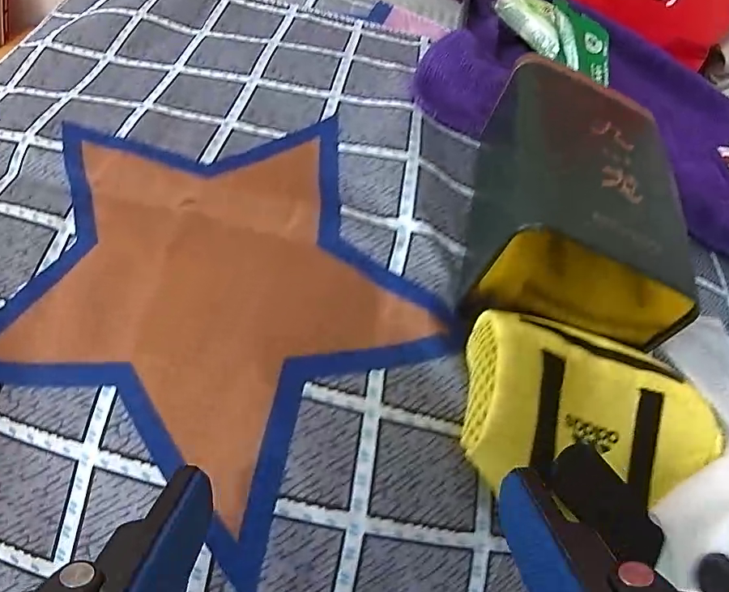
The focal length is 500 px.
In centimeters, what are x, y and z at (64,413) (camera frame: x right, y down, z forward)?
(-9.6, 3.5, 13.5)

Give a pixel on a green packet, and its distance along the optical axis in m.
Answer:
(580, 31), 0.290 m

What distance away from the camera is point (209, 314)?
164 mm

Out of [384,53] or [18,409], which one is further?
[384,53]

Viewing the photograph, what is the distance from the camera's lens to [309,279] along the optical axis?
181 millimetres

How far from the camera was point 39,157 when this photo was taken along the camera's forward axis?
7.01 inches

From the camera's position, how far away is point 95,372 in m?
0.144

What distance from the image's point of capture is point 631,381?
16.9 cm

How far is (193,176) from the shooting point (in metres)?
0.192

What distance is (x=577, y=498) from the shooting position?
13.7 centimetres

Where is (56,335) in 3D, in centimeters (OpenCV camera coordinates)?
(-10.5, 1.1, 14.6)

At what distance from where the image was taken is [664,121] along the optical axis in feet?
1.094

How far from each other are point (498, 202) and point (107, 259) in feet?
0.472

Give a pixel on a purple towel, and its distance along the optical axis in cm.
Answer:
[703, 125], 36.1 cm

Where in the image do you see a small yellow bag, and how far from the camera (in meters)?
(591, 416), 0.164 meters

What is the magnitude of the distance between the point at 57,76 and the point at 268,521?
0.241 meters

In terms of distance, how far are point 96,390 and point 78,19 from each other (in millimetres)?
239

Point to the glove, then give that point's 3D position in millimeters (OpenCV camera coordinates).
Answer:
(699, 513), at (114, 70, 128)

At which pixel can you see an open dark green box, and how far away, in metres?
[591, 188], 0.157 metres

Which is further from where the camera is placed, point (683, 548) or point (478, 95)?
point (478, 95)

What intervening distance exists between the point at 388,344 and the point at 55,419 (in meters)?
0.117

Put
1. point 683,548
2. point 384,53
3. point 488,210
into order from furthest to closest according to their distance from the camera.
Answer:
point 384,53, point 488,210, point 683,548
